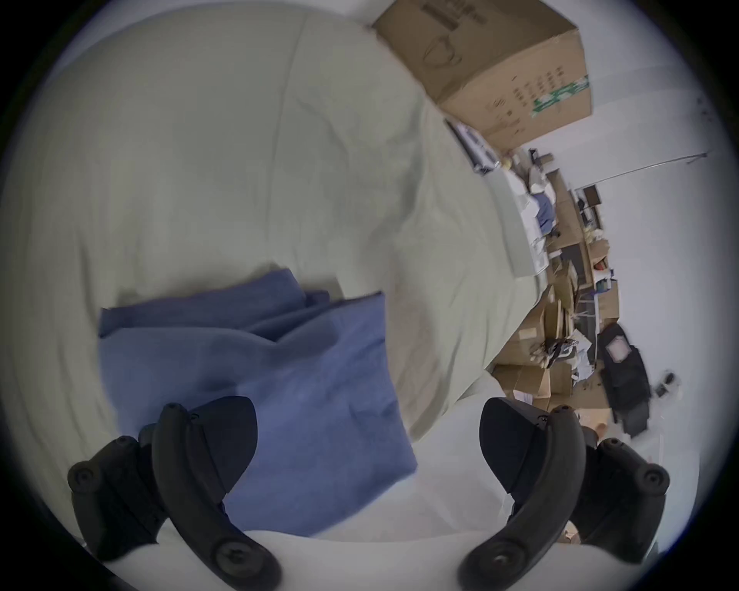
From where the picture was taken, the spot at pixel (542, 277) is about 25.0 in away.
In this image, the depth of the spot at pixel (513, 437) is roughly 2.3 in.
The spot at pixel (195, 292) has a depth from the camera of 5.1 in.
Measured from the camera, the spot at pixel (303, 461) is 5.7 in away.
